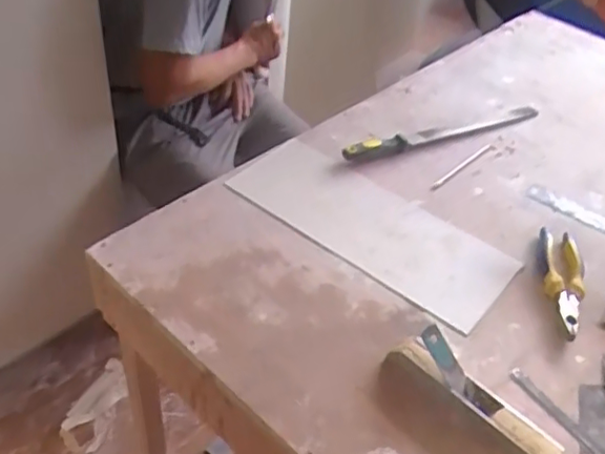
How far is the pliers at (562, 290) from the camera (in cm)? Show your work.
Opposite edges: (564, 232), (575, 337)
Physical size across the view ~ 14.2 cm
Size in the image = sqrt((575 - 564)**2 + (337 - 232)**2) = 106 px
Focal length ~ 650 px
Depth = focal length * physical size / size in the image = 650 * 14.2 / 106 = 87.1 cm
